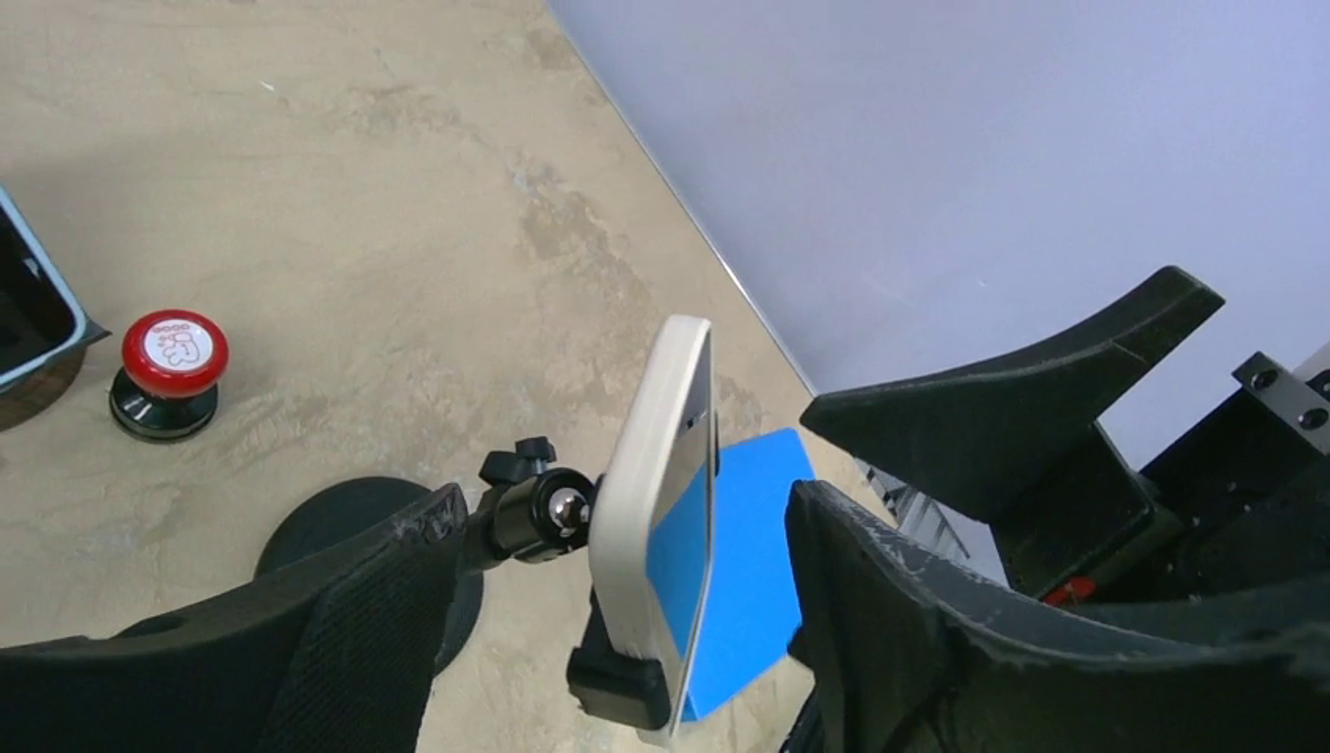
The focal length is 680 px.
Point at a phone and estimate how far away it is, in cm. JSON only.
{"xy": [653, 521], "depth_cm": 13.9}
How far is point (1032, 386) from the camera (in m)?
0.206
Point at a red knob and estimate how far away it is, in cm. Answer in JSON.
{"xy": [173, 352], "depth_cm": 26.8}
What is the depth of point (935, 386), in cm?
21.2
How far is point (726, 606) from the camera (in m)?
0.475
